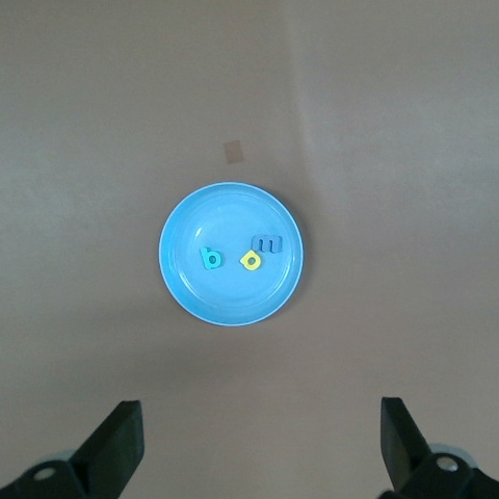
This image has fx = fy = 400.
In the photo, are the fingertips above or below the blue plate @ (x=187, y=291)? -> below
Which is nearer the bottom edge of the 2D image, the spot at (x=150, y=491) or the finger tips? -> the spot at (x=150, y=491)
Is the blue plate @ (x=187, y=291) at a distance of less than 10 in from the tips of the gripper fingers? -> no
